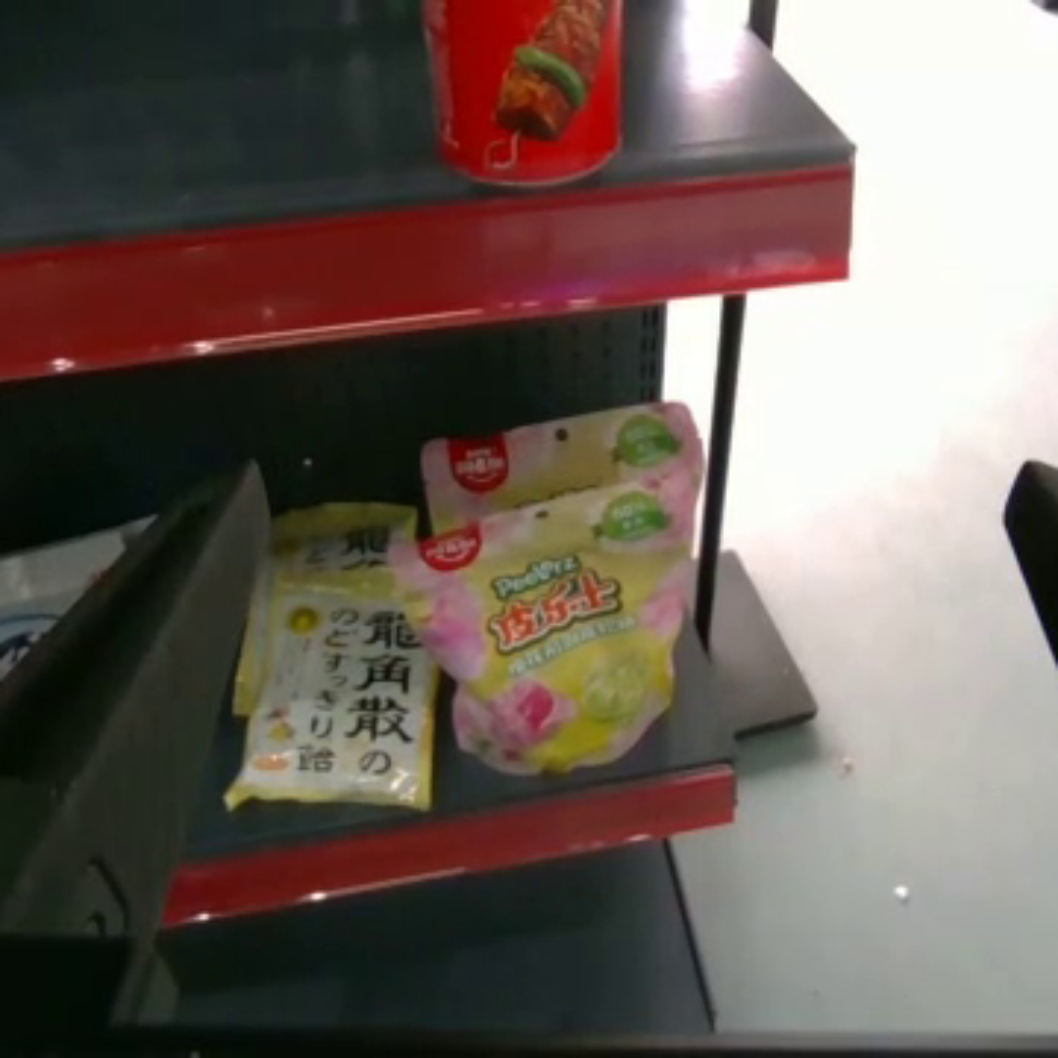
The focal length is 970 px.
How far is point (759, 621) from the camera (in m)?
1.377
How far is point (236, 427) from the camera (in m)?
0.745
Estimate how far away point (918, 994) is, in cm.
109.3
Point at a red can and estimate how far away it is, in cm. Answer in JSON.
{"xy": [524, 54], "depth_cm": 29.3}
